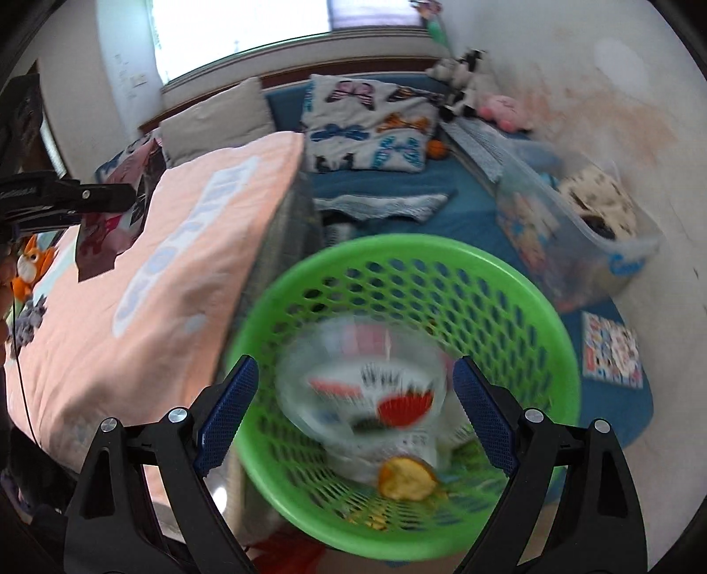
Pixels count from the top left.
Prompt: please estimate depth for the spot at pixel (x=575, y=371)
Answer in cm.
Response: Roughly 14.8 cm from the viewpoint.

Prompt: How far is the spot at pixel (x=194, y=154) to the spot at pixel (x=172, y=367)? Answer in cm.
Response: That's roughly 127.6 cm.

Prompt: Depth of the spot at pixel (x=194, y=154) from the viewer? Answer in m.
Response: I'd say 1.044 m.

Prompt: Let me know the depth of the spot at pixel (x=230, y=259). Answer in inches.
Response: It's 10.6 in away.

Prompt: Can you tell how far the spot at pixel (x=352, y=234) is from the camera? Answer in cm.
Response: About 73.5 cm from the camera.

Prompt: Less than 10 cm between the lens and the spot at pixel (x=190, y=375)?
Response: no

